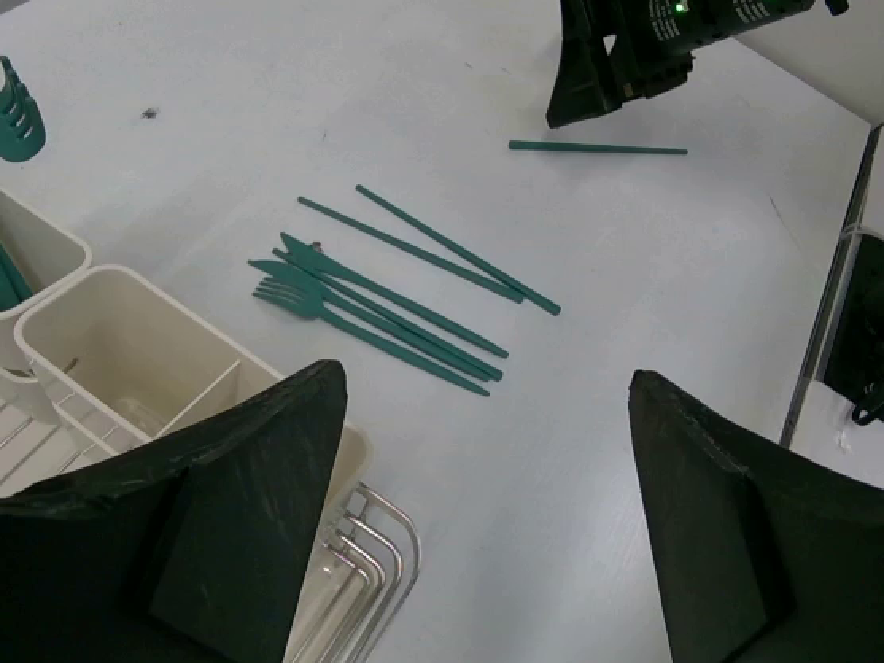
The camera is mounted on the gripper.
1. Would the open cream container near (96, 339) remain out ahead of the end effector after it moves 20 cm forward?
No.
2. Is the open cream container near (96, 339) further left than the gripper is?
Yes.
